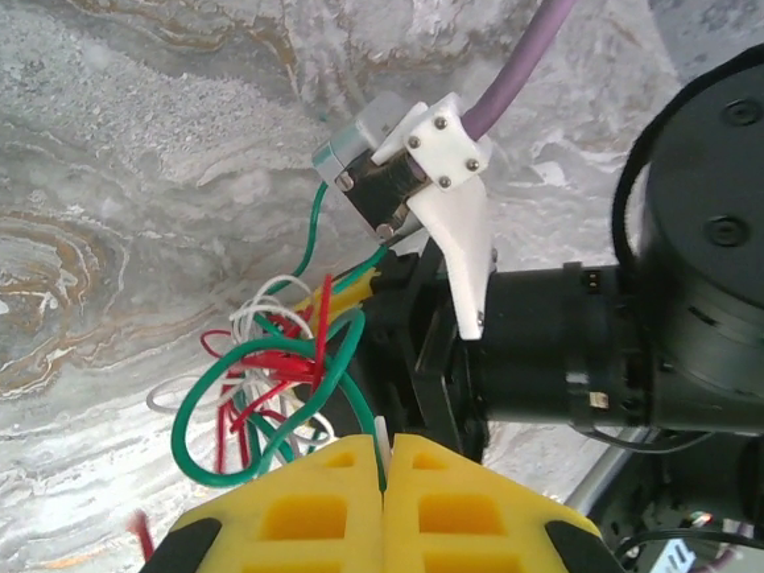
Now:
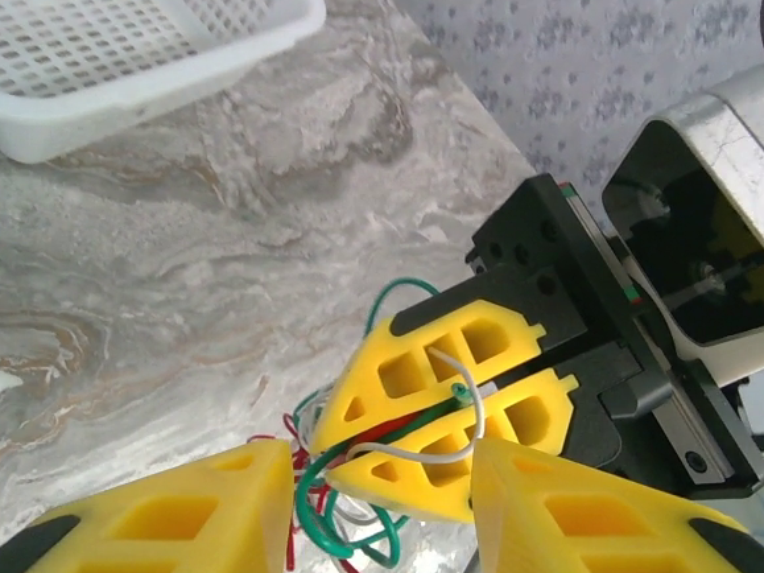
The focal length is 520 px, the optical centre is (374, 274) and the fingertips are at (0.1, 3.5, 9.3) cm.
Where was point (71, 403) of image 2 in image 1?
[70, 344]
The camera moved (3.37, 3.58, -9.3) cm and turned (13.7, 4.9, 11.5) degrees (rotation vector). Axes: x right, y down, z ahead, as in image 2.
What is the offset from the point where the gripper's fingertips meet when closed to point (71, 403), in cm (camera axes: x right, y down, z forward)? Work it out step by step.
Match in image 1: (70, 344)
Lens distortion: small
Corrected for the turn = (70, 344) rotated by (-13.7, -4.9, -11.5) degrees = (15, 560)
Shift in y = 560 − 403 = 157 px
Pixels from centre = 560 − 274 = 286 px
Depth = (focal length × move down − pixels from centre × move ahead) ÷ shift = (520 × 3.58 − 286 × (-9.3)) ÷ 157 = (1861.6 − (-2659.8)) ÷ 157 = 4521.4 ÷ 157 = 28.8 cm
Right of the camera ≈ -17.0 cm
Down from the camera ≈ 7.3 cm
Offset = (right, down, depth) − fingertips = (-17.0, 7.3, 28.8) − (0.1, 3.5, 9.3) = (-17.1, 3.8, 19.5) cm
Between the fingers? no
